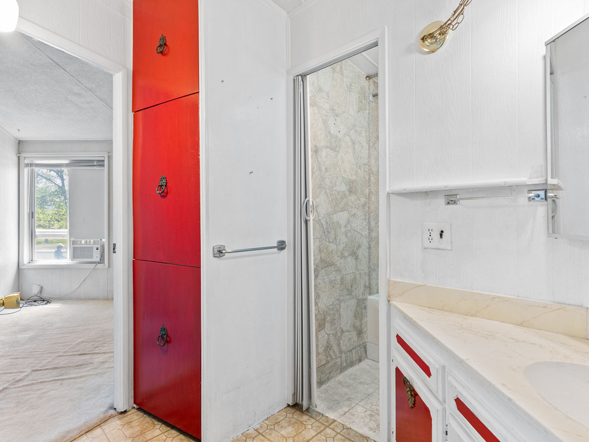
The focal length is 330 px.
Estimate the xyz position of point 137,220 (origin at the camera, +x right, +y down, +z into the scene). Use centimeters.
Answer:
(-94, -1, 196)

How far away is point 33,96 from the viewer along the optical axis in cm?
340

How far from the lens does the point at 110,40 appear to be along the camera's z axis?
1.88 meters

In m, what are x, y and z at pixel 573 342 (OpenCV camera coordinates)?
(0.88, 0.38, 1.06)

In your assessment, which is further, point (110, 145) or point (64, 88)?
point (110, 145)

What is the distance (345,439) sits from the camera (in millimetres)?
1738

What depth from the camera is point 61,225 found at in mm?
4870

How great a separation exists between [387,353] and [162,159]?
5.06ft

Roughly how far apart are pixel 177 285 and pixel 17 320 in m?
3.43

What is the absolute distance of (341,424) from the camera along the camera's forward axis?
1864mm

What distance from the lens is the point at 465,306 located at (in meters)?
1.36

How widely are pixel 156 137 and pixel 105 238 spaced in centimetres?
372

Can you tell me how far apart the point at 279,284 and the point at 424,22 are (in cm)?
153

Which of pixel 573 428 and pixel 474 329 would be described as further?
pixel 474 329

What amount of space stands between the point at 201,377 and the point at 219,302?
0.37 meters

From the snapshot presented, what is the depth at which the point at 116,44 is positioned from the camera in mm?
1913

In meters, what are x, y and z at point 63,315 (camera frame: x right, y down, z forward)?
(-2.85, 1.17, 4.02)

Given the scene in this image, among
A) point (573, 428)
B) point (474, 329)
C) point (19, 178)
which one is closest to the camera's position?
point (573, 428)

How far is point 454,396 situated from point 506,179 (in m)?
0.80

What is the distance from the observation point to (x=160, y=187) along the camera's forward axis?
5.91ft

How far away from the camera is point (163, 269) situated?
5.94ft

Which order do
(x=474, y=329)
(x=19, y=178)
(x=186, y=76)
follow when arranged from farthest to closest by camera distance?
(x=19, y=178), (x=186, y=76), (x=474, y=329)
